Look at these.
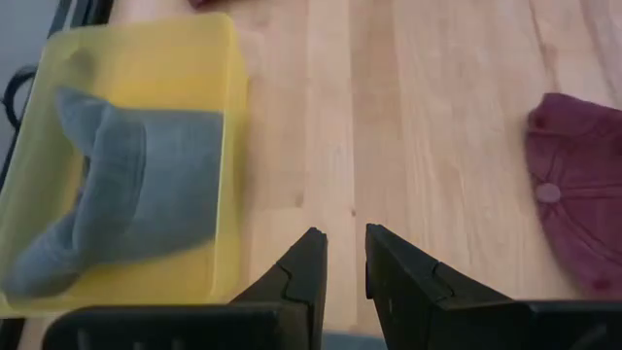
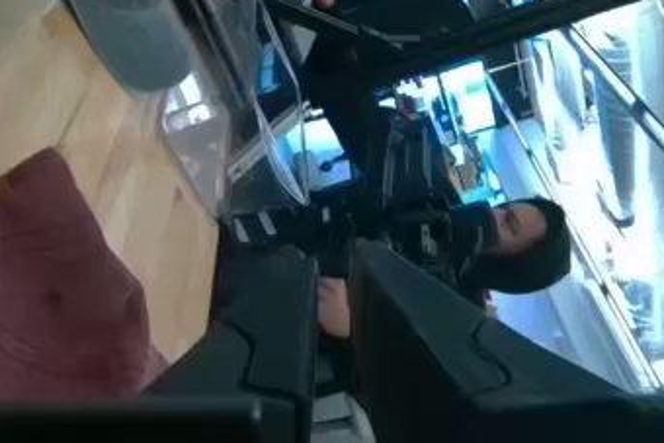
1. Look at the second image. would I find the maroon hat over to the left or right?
left
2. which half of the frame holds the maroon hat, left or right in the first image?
right
